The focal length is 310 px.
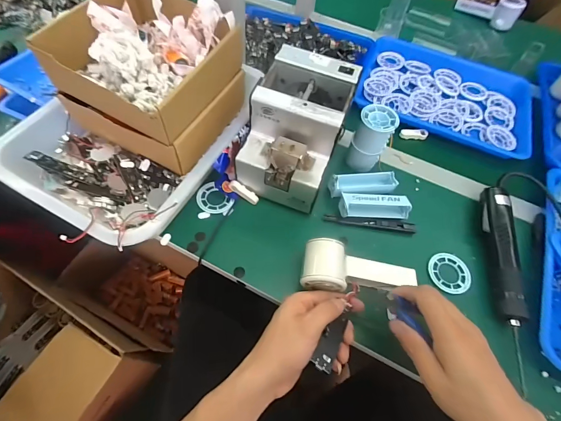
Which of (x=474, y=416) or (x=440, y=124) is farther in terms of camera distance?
(x=440, y=124)

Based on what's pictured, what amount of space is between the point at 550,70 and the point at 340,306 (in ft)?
2.506

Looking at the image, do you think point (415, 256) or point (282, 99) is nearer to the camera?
point (282, 99)

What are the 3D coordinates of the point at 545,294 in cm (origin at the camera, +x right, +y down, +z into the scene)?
(35.6, 11.2, 42.9)

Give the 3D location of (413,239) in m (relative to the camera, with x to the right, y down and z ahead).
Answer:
(0.202, 0.043, 0.478)

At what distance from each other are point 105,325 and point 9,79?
2.000 ft

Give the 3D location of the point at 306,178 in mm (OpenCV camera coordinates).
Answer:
(35, -43, 415)

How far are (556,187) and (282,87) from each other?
486 mm

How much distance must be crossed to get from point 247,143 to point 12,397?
0.795 metres

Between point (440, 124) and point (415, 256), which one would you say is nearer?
point (415, 256)

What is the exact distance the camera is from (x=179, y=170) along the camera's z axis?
42.7cm

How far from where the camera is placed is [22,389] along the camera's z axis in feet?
2.283

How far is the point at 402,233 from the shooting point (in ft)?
1.558

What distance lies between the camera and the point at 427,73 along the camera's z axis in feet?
2.236

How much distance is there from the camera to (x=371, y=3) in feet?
2.936

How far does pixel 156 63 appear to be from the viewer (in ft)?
1.343

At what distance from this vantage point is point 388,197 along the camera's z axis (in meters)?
0.475

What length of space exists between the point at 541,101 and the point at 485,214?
0.364 m

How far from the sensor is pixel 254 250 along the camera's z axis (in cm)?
46.7

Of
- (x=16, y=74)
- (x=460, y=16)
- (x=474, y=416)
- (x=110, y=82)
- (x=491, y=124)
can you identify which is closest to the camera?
(x=474, y=416)

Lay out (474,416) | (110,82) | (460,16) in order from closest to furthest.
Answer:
(474,416)
(110,82)
(460,16)

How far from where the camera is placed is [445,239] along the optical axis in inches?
19.31

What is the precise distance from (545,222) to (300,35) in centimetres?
56.2
